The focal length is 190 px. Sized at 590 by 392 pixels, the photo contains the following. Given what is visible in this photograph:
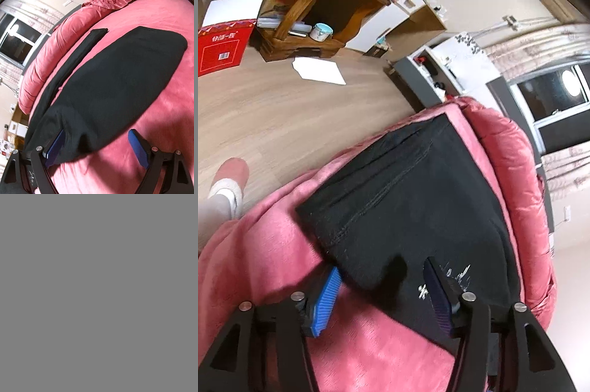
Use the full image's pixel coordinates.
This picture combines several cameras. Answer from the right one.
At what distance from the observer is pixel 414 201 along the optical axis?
168 millimetres

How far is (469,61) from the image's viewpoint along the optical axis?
50.82 inches

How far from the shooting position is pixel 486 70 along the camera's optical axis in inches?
50.13

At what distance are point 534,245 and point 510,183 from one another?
0.34 meters

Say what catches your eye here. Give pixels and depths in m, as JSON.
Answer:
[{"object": "wooden floor", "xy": [235, 120], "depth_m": 0.423}, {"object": "pink bedspread", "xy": [272, 253], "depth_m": 0.083}]

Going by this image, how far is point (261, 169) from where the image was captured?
0.47 metres

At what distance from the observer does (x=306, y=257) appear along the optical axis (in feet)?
0.33

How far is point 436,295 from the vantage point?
86 mm

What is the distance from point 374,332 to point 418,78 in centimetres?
162.9

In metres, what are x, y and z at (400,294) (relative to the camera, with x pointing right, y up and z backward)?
(0.006, -0.075, -0.128)

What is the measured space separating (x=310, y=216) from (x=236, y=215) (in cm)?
42.3

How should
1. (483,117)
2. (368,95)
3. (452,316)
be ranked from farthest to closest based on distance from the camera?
(368,95), (483,117), (452,316)

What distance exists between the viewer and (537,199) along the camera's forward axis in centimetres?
64.1

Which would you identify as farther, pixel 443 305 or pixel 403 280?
pixel 403 280

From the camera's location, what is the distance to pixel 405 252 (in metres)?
0.14

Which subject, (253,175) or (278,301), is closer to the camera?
(278,301)

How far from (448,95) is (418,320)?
1.76 meters

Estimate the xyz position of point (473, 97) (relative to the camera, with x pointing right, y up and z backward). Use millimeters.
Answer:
(768, 947, -1470)
